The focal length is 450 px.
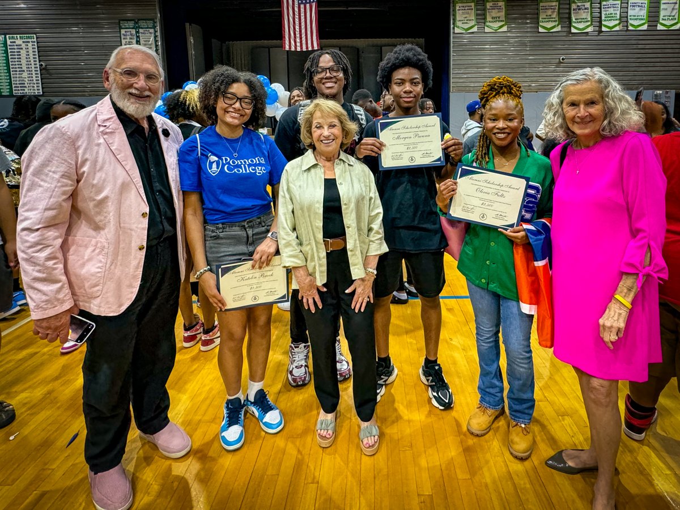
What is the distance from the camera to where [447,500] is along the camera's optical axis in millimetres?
1860

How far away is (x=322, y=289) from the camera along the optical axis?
6.46 ft

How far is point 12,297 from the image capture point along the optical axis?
7.91 ft

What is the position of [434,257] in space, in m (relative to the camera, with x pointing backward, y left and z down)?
(-2.33, -0.49, 0.01)

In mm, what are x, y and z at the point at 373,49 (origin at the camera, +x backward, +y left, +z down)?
(-10383, -781, -4770)

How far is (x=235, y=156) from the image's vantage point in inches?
78.8

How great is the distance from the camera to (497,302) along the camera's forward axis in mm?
2084

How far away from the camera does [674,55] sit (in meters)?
7.73

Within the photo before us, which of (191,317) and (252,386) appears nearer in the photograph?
(252,386)

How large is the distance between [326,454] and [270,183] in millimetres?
1330

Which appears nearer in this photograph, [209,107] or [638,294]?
[638,294]

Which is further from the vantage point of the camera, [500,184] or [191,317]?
[191,317]

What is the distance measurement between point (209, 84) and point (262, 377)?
1486mm

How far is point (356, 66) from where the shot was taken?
1047cm

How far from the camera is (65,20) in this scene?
764 cm

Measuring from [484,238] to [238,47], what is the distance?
1026cm

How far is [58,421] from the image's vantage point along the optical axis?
245cm

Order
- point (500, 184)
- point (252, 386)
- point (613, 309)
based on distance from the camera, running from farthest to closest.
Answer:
point (252, 386) → point (500, 184) → point (613, 309)

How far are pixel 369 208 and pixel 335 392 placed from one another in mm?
909

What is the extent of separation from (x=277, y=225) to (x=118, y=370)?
89cm

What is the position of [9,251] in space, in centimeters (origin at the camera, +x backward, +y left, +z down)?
(-239, 176, -2)

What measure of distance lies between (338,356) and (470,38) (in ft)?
22.8

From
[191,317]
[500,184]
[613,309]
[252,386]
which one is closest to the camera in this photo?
[613,309]
